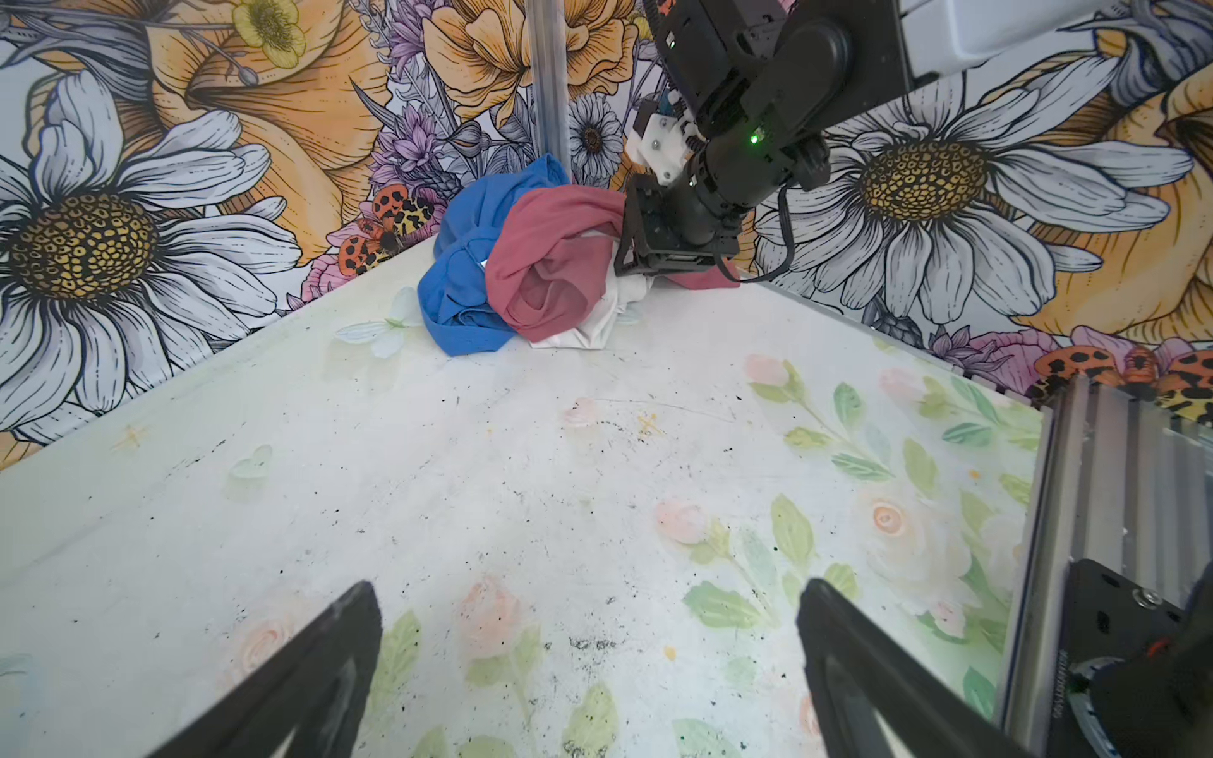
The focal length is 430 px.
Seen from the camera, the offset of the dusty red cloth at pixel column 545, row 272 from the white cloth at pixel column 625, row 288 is 8.6 cm left, 1.2 cm up and 1.8 cm back.
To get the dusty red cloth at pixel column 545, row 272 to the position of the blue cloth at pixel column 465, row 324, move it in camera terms 8.6 cm left, 5.1 cm down and 0.6 cm forward.
